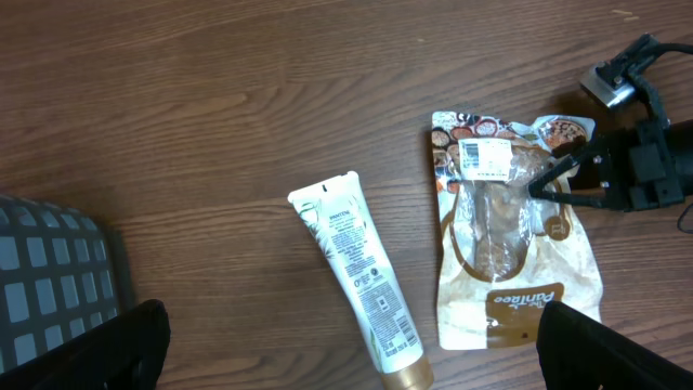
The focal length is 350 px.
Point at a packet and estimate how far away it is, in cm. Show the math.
Position in the image: (518, 256)
Edges: (513, 122), (521, 344)
Size in the image = sqrt((521 - 513)^2 + (344 - 122)^2) = 222 px
Physical size: about 21.9 cm
Distance from the camera = focal length * physical size / size in the image = 350 * 21.9 / 222 = 34.5 cm
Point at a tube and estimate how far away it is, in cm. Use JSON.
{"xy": [330, 206], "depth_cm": 34.5}
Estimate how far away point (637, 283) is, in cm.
34.1
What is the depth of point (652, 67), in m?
0.36
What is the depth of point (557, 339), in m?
0.08
